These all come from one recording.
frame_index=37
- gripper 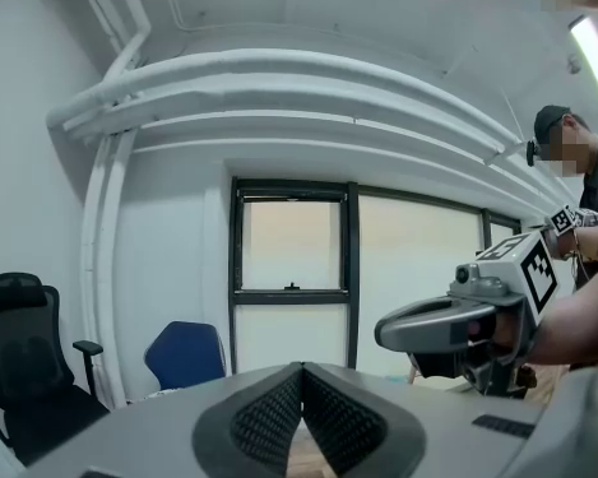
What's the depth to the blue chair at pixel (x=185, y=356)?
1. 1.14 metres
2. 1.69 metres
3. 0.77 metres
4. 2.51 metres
3
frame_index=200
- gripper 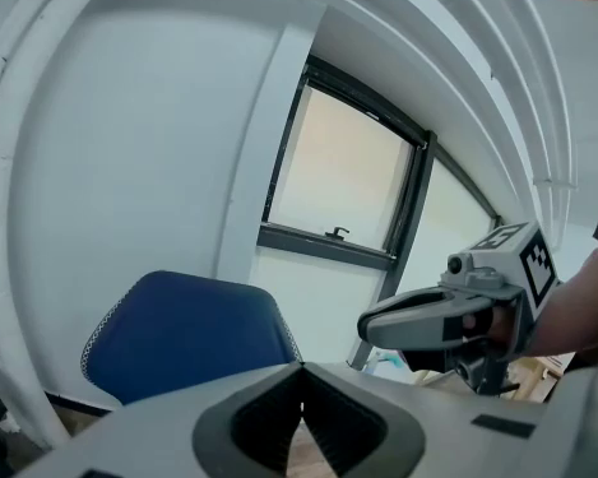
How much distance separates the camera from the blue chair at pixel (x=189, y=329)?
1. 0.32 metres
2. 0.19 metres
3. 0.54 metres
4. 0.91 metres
1
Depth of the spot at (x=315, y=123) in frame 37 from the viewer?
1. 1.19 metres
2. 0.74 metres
1
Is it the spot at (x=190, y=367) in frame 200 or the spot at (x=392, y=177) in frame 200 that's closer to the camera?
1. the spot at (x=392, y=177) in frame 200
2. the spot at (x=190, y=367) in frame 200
2
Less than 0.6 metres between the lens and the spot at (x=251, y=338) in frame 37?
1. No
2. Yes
1
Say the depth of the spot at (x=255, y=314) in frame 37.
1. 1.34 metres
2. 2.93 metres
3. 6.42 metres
1
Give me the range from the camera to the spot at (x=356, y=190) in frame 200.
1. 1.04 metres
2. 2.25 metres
1
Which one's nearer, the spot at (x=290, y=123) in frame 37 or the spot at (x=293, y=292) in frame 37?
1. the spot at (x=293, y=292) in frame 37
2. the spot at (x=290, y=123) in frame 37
2
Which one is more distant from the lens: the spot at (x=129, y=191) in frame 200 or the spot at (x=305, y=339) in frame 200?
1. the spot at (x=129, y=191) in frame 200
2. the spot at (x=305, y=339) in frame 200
2
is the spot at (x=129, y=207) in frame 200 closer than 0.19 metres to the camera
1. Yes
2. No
2
